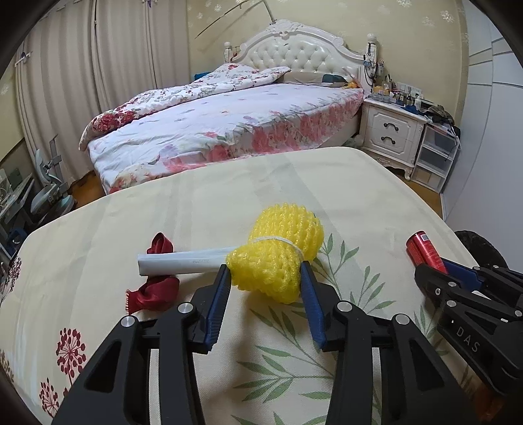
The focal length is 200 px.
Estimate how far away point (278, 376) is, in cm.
9.8
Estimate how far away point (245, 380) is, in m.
0.097
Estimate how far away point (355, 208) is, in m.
0.205
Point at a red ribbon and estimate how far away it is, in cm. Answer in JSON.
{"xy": [154, 291], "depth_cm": 12.0}
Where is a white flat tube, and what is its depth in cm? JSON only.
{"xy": [177, 262], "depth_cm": 13.4}
